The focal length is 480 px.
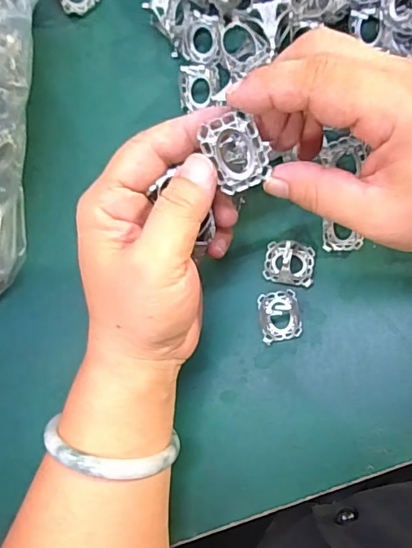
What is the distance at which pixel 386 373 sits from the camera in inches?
10.89

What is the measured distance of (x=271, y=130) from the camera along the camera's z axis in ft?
0.763

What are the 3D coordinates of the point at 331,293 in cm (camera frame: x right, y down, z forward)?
(7.9, 1.3, 29.4)

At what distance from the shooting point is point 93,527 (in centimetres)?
22.7

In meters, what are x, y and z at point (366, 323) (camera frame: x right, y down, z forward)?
(0.100, 0.031, 0.286)

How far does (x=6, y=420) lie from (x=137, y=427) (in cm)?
13.2

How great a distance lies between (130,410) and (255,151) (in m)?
0.133

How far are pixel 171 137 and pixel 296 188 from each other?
0.059 meters

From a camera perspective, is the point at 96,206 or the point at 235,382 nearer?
the point at 96,206

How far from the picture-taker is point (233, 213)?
25.0 centimetres

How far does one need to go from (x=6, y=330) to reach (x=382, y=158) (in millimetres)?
255

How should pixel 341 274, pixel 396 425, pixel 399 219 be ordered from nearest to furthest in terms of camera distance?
1. pixel 399 219
2. pixel 396 425
3. pixel 341 274

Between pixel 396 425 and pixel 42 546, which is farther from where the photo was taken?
pixel 396 425

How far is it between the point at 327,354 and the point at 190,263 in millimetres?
116

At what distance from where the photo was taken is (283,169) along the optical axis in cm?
22.5

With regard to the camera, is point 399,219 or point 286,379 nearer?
point 399,219

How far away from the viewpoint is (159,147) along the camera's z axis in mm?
230

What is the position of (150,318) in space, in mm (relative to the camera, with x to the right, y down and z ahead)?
(-23, 21, 215)

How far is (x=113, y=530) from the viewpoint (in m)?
0.229

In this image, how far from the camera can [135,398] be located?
0.231m

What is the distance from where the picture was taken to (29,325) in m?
0.331

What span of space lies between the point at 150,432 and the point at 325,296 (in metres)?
0.135

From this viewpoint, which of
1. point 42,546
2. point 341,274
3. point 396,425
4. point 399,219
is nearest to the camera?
point 399,219
